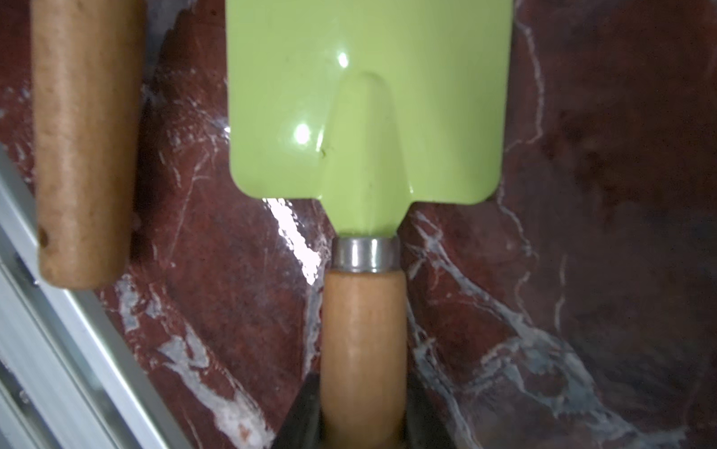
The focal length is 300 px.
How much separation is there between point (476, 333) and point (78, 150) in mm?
128

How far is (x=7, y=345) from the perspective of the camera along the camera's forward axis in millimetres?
118

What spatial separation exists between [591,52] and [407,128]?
59mm

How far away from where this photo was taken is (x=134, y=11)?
78 mm

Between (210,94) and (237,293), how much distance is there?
63mm

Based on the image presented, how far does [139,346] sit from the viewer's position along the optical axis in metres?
0.114

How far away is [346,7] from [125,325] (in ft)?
0.412

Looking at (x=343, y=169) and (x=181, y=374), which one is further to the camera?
(x=181, y=374)

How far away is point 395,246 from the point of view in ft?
0.260

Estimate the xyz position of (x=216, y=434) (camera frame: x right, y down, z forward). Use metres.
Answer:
(-0.053, 0.074, 0.116)

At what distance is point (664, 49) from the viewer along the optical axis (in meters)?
0.083

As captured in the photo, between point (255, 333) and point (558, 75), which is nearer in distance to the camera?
point (558, 75)

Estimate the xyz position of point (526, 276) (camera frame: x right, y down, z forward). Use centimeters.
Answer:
(5.4, 1.5, 9.6)

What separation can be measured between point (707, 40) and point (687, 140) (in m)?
0.025

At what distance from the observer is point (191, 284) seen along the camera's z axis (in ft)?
0.355

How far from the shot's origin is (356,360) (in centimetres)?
7.3

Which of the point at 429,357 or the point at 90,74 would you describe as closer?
the point at 90,74

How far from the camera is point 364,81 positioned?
0.242ft

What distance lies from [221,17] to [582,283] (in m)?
0.138

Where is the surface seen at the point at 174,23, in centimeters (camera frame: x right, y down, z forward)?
(-5.9, -6.0, 9.5)

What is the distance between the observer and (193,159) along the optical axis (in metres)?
0.101
